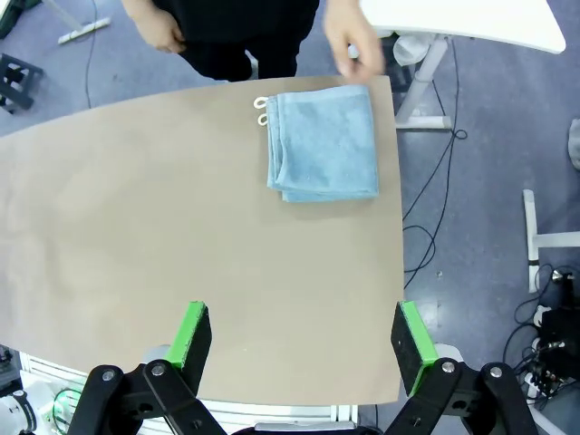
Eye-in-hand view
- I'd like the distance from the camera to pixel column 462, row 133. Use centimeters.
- around 139.7 centimeters
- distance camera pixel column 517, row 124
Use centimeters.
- around 136.5 centimeters
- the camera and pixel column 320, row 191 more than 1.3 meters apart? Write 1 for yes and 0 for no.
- 0
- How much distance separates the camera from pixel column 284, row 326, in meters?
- around 0.544 meters
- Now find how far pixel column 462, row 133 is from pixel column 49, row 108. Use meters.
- around 2.517 meters
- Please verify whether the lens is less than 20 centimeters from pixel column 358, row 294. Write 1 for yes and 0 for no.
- 0
